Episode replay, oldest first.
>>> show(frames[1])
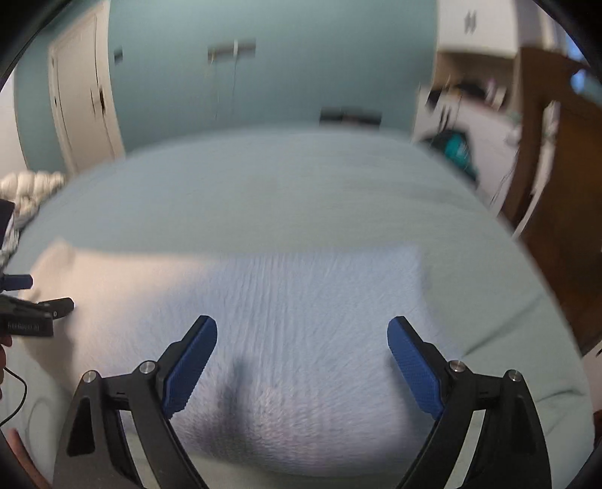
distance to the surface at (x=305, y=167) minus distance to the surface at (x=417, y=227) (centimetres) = 14.3
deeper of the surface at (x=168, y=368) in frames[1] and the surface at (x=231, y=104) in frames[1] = surface at (x=231, y=104) in frames[1]
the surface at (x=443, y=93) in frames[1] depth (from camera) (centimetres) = 97.7
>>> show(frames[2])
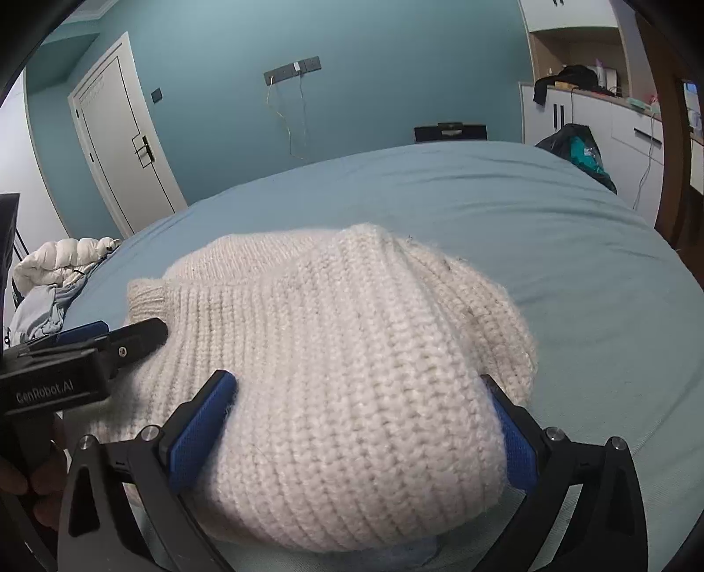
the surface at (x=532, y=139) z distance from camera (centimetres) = 112.0
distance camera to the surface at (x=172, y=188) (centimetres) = 168.8
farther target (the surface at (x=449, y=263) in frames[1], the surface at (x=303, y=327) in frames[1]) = surface at (x=449, y=263) in frames[1]
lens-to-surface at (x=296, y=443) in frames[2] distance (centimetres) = 7.7
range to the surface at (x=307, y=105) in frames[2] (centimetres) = 134.1
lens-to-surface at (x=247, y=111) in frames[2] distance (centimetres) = 135.4
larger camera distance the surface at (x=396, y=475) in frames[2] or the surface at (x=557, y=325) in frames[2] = surface at (x=557, y=325) in frames[2]
